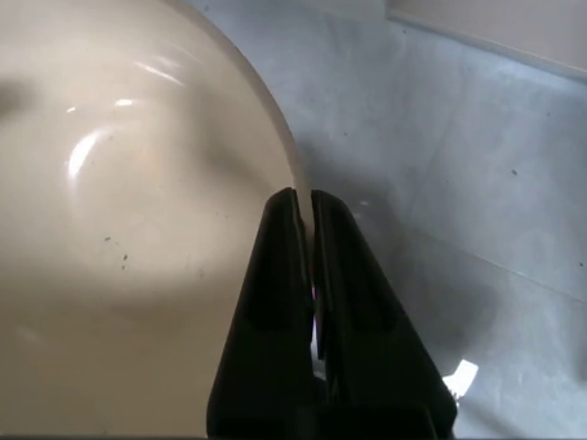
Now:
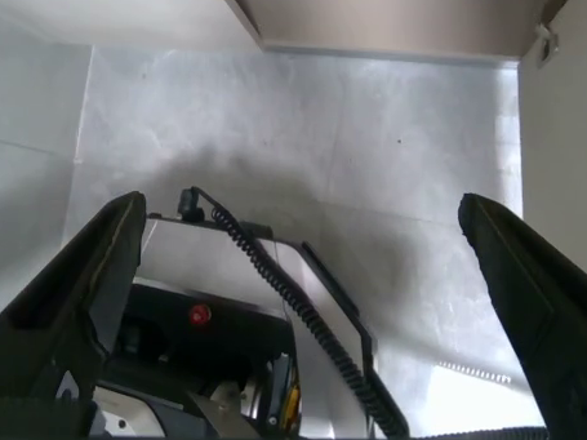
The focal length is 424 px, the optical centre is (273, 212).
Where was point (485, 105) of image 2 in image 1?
out of view
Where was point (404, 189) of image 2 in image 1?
[504, 231]
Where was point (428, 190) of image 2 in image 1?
[534, 240]
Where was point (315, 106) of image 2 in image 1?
[420, 102]
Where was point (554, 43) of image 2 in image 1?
out of view
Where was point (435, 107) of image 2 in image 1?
[574, 141]
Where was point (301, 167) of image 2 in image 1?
[383, 173]
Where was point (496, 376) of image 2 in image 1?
out of view
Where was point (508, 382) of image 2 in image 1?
out of view
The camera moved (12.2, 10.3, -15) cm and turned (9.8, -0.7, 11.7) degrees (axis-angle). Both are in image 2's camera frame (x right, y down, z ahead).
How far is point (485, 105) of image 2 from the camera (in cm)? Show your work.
Match in image 1: out of view, so can't triangulate
Estimated depth ~ 71.8 cm
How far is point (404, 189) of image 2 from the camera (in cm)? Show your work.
Match in image 1: (504, 231)
Lens distortion: small
Corrected for the turn = (504, 231) rotated by (-9.8, 0.7, -11.7) degrees = (520, 255)
Disparity in x = 520 - 404 = 116 px
Pixels from centre = 520 - 273 = 247 px
Depth = (focal length * move right - pixels from centre * move ahead) / disparity = (424 * 12.2 - 247 * (-15)) / 116 = (5172.8 - (-3705)) / 116 = 8877.8 / 116 = 76.5 cm
